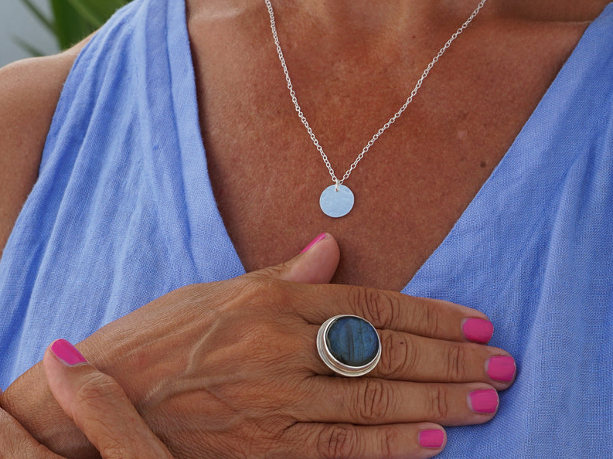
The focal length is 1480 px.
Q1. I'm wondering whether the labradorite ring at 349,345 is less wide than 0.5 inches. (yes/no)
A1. No

